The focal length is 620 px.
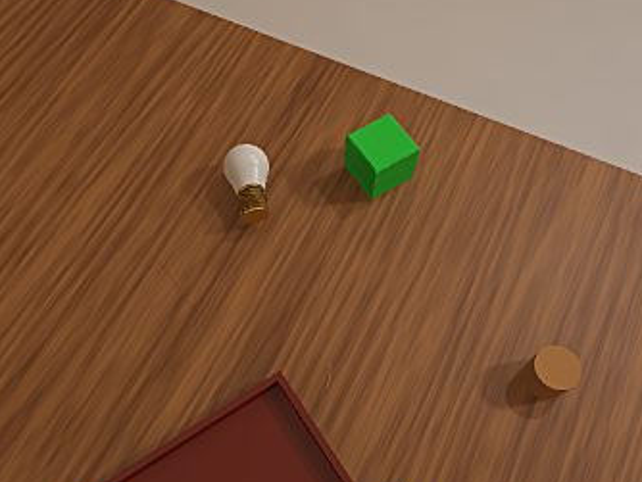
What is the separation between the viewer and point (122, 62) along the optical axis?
13.99 inches

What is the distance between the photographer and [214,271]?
29.5cm

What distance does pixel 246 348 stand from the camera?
10.95 inches

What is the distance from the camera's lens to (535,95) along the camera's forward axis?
1390mm

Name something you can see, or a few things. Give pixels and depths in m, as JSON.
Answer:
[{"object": "cube", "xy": [381, 156], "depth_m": 0.296}, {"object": "bulb", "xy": [248, 181], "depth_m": 0.297}, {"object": "cap", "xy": [552, 371], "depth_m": 0.260}]

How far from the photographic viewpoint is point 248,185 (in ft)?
0.974

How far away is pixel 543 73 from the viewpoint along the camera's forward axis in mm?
1417
